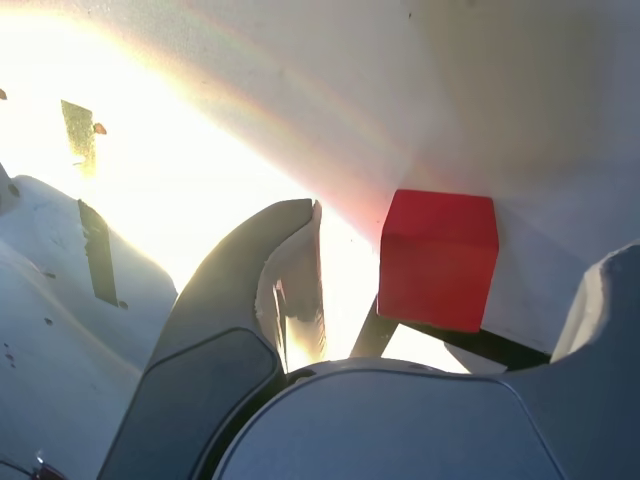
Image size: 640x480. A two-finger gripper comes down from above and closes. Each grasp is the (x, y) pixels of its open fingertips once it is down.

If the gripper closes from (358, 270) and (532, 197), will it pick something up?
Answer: Yes

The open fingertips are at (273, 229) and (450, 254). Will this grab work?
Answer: No

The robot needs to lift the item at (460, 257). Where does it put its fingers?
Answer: [[365, 233], [512, 255]]

